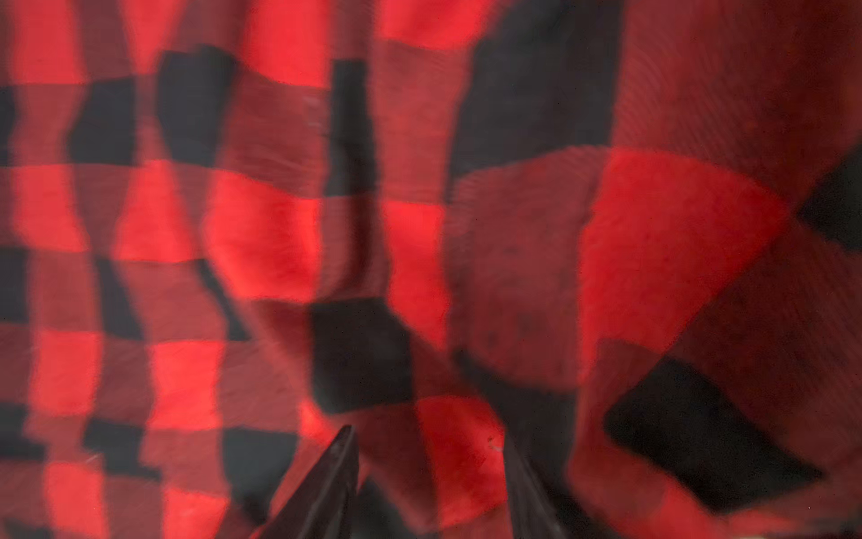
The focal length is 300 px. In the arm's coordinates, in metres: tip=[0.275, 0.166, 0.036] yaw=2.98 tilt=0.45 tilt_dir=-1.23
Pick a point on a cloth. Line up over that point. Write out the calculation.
Cloth: at (342, 173)
Where the gripper would land: (430, 428)
Gap right in the image ≈ -0.027 m
Gap up in the image ≈ 0.079 m
Image right, in the arm's axes = (cos(yaw), sin(yaw)) = (cos(2.98), sin(2.98)) = (-0.987, 0.161)
Image up, in the arm's axes = (-sin(yaw), cos(yaw)) = (-0.161, -0.987)
Move = gap right * image right + gap up * image up = -0.027 * (-0.987, 0.161) + 0.079 * (-0.161, -0.987) = (0.014, -0.082) m
New position = tip + move = (0.275, 0.166) + (0.014, -0.082) = (0.289, 0.084) m
Distance to move = sqrt(0.014^2 + (-0.082)^2) = 0.083 m
Lined up before the move (within 0.02 m)? 0.083 >= 0.02, so no
